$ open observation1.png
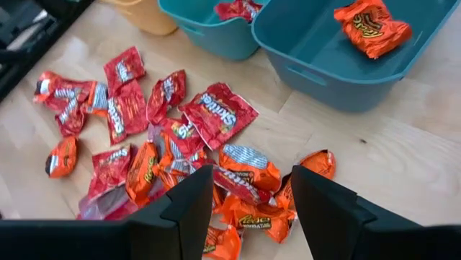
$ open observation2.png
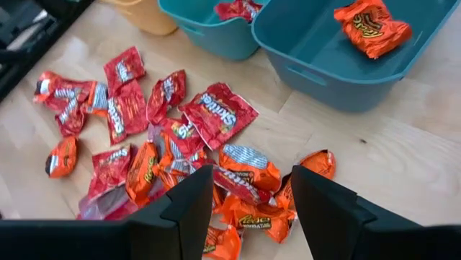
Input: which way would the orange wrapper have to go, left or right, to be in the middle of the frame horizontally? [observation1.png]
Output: left
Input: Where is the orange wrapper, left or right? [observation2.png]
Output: right
